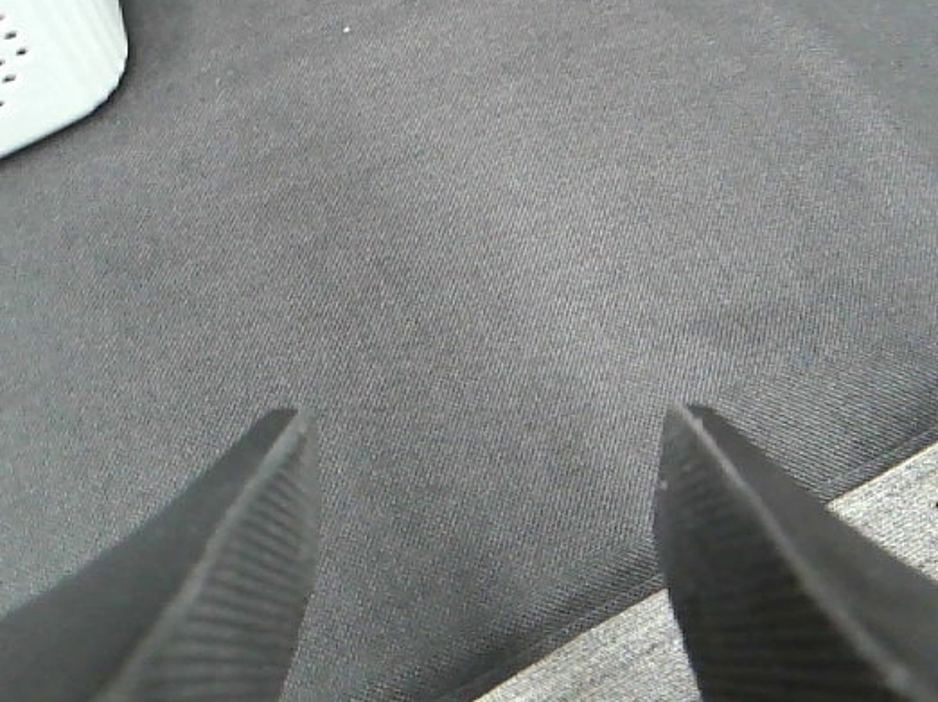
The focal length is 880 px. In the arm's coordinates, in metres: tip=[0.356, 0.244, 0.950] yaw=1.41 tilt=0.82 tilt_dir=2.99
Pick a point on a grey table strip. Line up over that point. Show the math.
Grey table strip: at (929, 519)
Going straight down, the gripper lands at: (476, 596)
Offset right in the picture ≈ 0.163 m
Offset up in the picture ≈ 0.026 m
Picture right, in the arm's axes = (cos(yaw), sin(yaw)) = (cos(1.41), sin(1.41)) = (0.160, 0.987)
Picture up, in the arm's axes = (-sin(yaw), cos(yaw)) = (-0.987, 0.160)
Move = offset right × picture right + offset up × picture up = 0.163 × (0.160, 0.987) + 0.026 × (-0.987, 0.160) = (0.000, 0.165) m
New position = tip + move = (0.356, 0.244) + (0.000, 0.165) = (0.356, 0.409) m
Distance to move = √(0.000² + 0.165²) = 0.165 m
Lined up before moving (within 0.02 m)? 0.165 ≥ 0.02, so no
